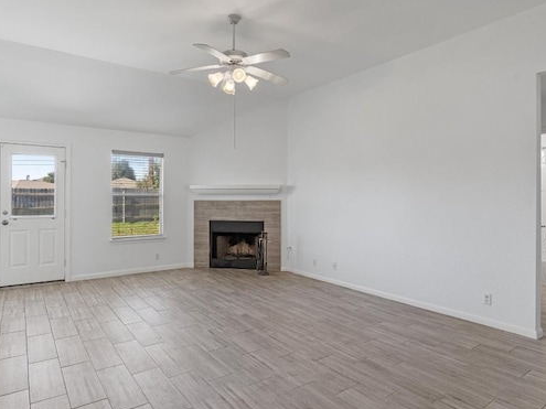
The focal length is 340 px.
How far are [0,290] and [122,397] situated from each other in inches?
155

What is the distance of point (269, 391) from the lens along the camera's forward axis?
7.78 feet

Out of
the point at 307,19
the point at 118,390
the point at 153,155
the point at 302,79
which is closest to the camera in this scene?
the point at 118,390

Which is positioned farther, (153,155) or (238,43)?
(153,155)

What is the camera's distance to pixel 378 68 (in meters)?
4.75

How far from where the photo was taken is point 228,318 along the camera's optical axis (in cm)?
382

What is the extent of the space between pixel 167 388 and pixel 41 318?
2296 mm

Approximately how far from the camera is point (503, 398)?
7.83ft

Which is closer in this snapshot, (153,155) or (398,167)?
(398,167)

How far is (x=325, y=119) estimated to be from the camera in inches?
218

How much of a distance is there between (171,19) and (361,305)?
153 inches

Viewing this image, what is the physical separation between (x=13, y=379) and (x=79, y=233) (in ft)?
11.2

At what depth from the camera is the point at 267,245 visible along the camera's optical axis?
6302mm

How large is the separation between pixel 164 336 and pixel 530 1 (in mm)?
4674

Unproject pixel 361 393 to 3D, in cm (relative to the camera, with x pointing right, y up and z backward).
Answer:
(61, -132, -240)

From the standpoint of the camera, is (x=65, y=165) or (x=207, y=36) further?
(x=65, y=165)

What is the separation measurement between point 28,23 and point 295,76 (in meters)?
3.29

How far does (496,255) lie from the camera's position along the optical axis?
12.0ft

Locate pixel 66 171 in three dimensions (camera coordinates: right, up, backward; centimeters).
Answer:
(-338, 54, -531)

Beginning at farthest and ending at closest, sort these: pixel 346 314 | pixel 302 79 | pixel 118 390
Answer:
pixel 302 79 → pixel 346 314 → pixel 118 390

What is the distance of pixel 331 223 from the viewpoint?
5465 millimetres

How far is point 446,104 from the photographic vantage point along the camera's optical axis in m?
4.07

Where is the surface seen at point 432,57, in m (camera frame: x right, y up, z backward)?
(1.90, 1.75, -4.17)
